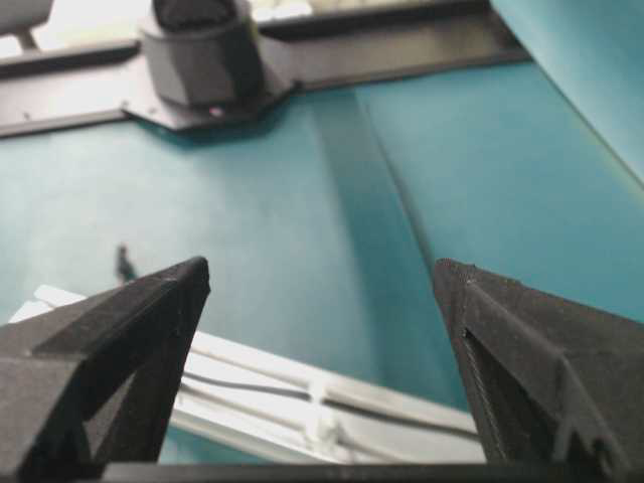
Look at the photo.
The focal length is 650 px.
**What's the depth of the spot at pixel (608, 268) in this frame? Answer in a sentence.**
As far as I can tell, the spot at pixel (608, 268) is 52.3 centimeters from the camera.

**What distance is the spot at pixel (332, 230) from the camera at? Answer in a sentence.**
Measured from the camera, the spot at pixel (332, 230) is 57.3 centimeters away.

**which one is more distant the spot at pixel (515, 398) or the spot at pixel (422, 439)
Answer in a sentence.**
Comparing the spot at pixel (515, 398) with the spot at pixel (422, 439), the object at greater depth is the spot at pixel (422, 439).

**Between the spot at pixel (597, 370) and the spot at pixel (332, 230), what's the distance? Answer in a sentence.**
The 3D distance between the spot at pixel (597, 370) and the spot at pixel (332, 230) comes to 48.9 centimeters.

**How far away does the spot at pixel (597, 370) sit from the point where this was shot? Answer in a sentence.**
In camera coordinates, the spot at pixel (597, 370) has a depth of 8.6 centimeters.

